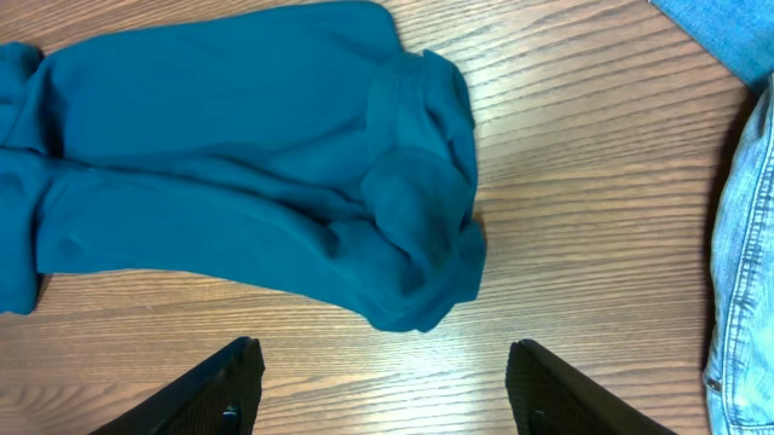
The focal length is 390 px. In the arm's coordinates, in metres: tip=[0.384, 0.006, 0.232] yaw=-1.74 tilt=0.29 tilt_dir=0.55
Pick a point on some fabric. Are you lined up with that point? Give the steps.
Fabric: pixel (237, 149)
Spot straight below the gripper: (437, 206)
Gap right in the picture ≈ -0.182 m
Gap up in the picture ≈ 0.038 m
Picture right, in the arm's axes = (cos(yaw), sin(yaw)) = (cos(-1.74), sin(-1.74)) = (-0.168, -0.986)
Picture up, in the arm's axes = (-sin(yaw), cos(yaw)) = (0.986, -0.168)
Move = gap right · picture right + gap up · picture up = -0.182 · (-0.168, -0.986) + 0.038 · (0.986, -0.168) = (0.068, 0.173) m
Goal = tip + move = (0.384, 0.006) + (0.068, 0.173) = (0.452, 0.179) m
Length of the move = √(0.068² + 0.173²) = 0.186 m
Lined up (within 0.02 m)? 0.186 ≥ 0.02, so no
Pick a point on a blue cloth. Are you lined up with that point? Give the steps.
Blue cloth: pixel (729, 24)
Spot straight below the gripper: (437, 206)
Gap right in the picture ≈ 0.187 m
Gap up in the picture ≈ 0.124 m
Picture right, in the arm's axes = (cos(yaw), sin(yaw)) = (cos(-1.74), sin(-1.74)) = (-0.168, -0.986)
Picture up, in the arm's axes = (-sin(yaw), cos(yaw)) = (0.986, -0.168)
Move = gap right · picture right + gap up · picture up = 0.187 · (-0.168, -0.986) + 0.124 · (0.986, -0.168) = (0.091, -0.205) m
Goal = tip + move = (0.384, 0.006) + (0.091, -0.205) = (0.475, -0.199) m
Length of the move = √(0.091² + (-0.205)²) = 0.224 m
Lined up (within 0.02 m)? 0.224 ≥ 0.02, so no
